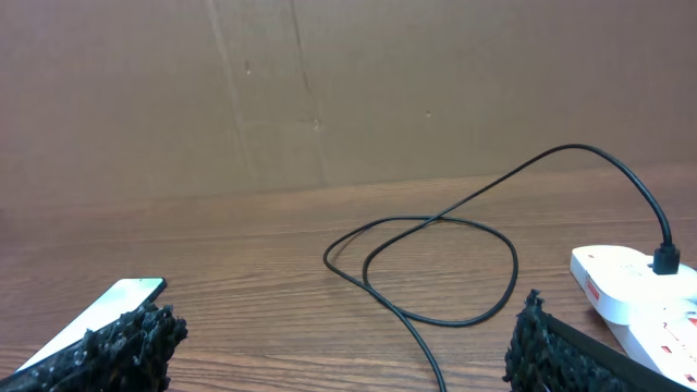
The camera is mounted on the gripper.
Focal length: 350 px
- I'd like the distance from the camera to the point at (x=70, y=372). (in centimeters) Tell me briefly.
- The point at (x=70, y=372) sits 6.1cm from the camera.
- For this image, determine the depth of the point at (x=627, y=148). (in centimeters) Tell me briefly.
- The point at (x=627, y=148) is at a depth of 55.0cm.
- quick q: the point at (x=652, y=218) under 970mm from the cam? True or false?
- true
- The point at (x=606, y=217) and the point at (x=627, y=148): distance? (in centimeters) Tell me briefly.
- The point at (x=606, y=217) and the point at (x=627, y=148) are 19.3cm apart.
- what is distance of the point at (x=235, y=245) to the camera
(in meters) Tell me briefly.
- The camera sees the point at (x=235, y=245) at a depth of 0.521m.
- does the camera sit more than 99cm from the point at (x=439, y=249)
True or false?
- false
